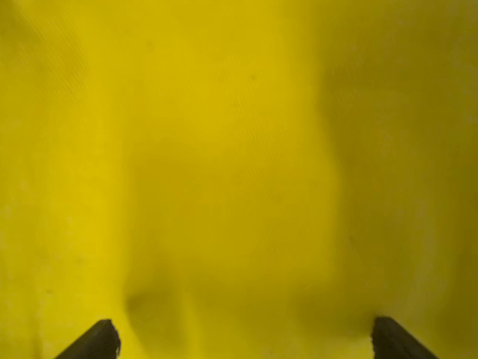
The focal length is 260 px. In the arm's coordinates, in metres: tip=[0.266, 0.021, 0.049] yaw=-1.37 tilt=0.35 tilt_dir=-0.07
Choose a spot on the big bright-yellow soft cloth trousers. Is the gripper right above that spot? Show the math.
Big bright-yellow soft cloth trousers: pixel (235, 152)
Where the gripper would land: (234, 323)
Offset right in the picture ≈ 0.000 m
Offset up in the picture ≈ 0.061 m
Picture right, in the arm's axes = (cos(yaw), sin(yaw)) = (cos(-1.37), sin(-1.37)) = (0.199, -0.980)
Picture up, in the arm's axes = (-sin(yaw), cos(yaw)) = (0.980, 0.199)
Move = offset right · picture right + offset up · picture up = 0.000 · (0.199, -0.980) + 0.061 · (0.980, 0.199) = (0.060, 0.012) m
Target = tip + move = (0.266, 0.021) + (0.060, 0.012) = (0.326, 0.033) m
Length of the move = √(0.060² + 0.012²) = 0.061 m
Lined up (within 0.02 m)? 0.061 ≥ 0.02, so no
